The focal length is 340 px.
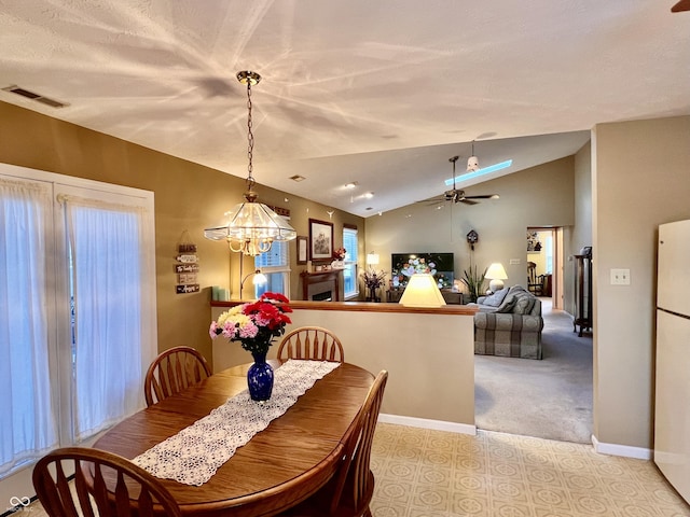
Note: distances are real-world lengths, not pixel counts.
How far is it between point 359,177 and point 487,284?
16.0 feet

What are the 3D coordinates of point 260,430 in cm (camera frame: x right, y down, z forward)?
(-35, 71, 141)

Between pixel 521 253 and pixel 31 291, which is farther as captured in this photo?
pixel 521 253

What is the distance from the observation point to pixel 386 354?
2992mm

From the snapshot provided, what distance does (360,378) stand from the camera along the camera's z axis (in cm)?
202

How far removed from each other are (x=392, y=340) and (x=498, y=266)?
5182 millimetres

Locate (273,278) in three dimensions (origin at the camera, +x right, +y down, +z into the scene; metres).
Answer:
(-0.99, 0.28, 4.73)

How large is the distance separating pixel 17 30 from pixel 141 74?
464mm

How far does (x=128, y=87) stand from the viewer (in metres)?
1.87

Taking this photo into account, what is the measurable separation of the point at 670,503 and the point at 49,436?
3.72 m

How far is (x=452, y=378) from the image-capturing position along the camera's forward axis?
2.82 meters

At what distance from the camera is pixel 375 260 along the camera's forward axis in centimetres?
876

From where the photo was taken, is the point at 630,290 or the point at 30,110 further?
the point at 630,290

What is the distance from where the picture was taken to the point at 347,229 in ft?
25.7

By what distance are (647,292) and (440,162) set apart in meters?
3.46

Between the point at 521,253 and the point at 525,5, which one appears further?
the point at 521,253

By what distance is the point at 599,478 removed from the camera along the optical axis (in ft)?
7.25

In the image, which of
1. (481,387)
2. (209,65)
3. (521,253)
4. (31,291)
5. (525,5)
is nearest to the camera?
(525,5)

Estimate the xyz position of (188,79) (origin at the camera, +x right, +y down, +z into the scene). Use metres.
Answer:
(-0.83, -0.95, 1.82)

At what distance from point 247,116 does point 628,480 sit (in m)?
3.46

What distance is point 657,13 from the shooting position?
4.39 ft

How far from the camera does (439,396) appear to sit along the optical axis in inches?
112

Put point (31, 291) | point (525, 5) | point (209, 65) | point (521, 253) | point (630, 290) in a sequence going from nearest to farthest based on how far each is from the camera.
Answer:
point (525, 5) → point (209, 65) → point (31, 291) → point (630, 290) → point (521, 253)
